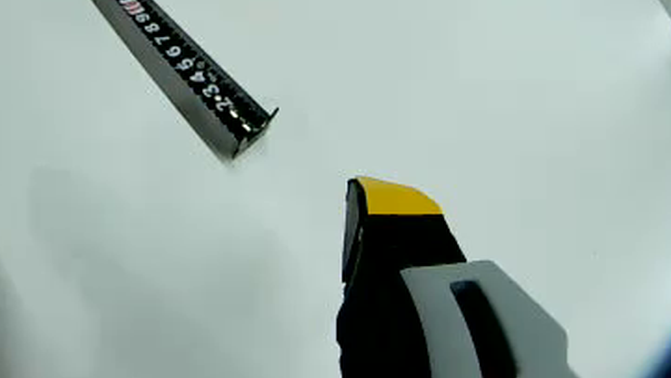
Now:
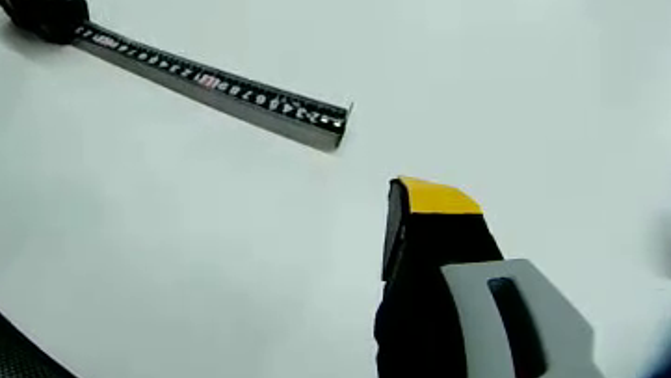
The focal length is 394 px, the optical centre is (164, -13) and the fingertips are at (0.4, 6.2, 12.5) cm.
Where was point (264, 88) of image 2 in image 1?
[186, 40]
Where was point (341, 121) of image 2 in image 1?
[252, 126]
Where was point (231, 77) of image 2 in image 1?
[158, 11]
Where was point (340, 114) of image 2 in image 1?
[256, 116]
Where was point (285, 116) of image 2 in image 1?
[189, 86]
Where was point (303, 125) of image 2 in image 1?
[205, 109]
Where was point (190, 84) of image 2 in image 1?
[112, 1]
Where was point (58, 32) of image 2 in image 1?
out of view
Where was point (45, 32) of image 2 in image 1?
out of view
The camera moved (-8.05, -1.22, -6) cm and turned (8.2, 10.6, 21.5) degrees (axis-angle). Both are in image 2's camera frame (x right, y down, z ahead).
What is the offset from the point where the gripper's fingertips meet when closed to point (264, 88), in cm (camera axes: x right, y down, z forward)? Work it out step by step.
In image 1: (186, 40)
Lens distortion: small
Without the rotation = (186, 40) rotated by (-8.2, -10.6, -21.5) degrees = (143, 99)
Parallax in x = 143 - 264 = -121 px
Pixels from centre = 143 - 164 = -21 px
Depth = (focal length * move right - pixels from centre * move ahead) / parallax = (394 * (-8.05) - (-21) * (-6)) / (-121) = (-3171.7 - 126) / (-121) = -3297.7 / (-121) = 27.3 cm
Right of the camera ~ 7.3 cm
Down from the camera ~ 7.3 cm
Offset = (right, down, depth) - fingertips = (7.3, 7.3, 27.3) - (0.4, 6.2, 12.5) = (6.9, 1.1, 14.8) cm
Between the fingers? no
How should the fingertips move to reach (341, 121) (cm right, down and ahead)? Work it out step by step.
In image 1: (252, 126)
Lens distortion: too large to triangulate
Depth by eye ~ 22.7 cm
Right of the camera ~ 11.4 cm
Down from the camera ~ 8.7 cm
Offset = (right, down, depth) - fingertips = (11.4, 8.7, 22.7) - (0.4, 6.2, 12.5) = (11.0, 2.5, 10.2) cm
Between the fingers? no
